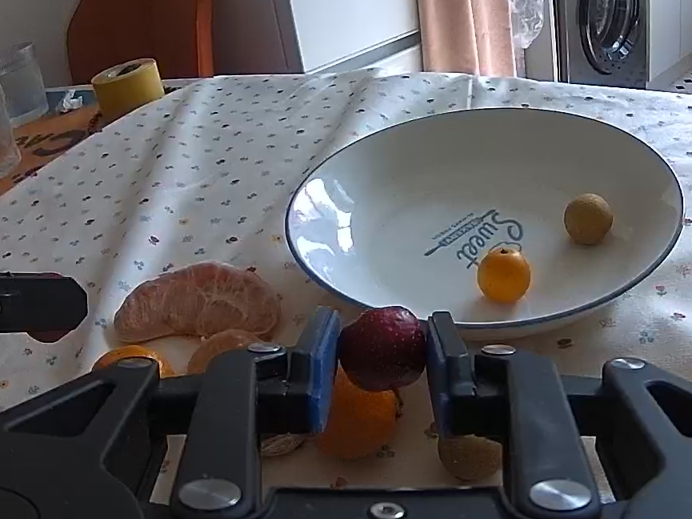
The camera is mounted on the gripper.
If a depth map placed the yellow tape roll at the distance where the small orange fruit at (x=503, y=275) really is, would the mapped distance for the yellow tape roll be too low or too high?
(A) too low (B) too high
A

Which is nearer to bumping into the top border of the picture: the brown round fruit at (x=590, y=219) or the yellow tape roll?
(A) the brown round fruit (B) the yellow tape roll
B

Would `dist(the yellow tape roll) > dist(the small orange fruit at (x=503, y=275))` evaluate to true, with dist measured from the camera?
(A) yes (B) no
A

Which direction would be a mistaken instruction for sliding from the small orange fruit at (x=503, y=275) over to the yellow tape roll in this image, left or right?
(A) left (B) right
B

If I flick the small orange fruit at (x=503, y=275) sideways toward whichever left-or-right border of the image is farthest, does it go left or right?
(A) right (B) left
B

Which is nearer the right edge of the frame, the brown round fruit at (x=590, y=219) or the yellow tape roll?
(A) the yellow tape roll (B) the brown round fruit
B

